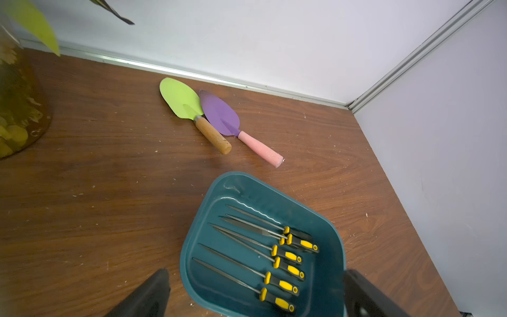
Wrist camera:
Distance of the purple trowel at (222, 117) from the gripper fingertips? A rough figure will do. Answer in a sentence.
The gap between the jaw tips and the purple trowel at (222, 117) is about 329 mm.

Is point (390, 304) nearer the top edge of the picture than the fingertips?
No.

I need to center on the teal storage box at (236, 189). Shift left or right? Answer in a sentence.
The teal storage box at (236, 189) lies to the gripper's left.

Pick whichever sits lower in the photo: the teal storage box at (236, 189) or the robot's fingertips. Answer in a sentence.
The robot's fingertips are lower in the photo.

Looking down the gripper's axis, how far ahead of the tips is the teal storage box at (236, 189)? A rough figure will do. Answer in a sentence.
Looking down the gripper's axis, the fingertips are behind the teal storage box at (236, 189) by 189 mm.

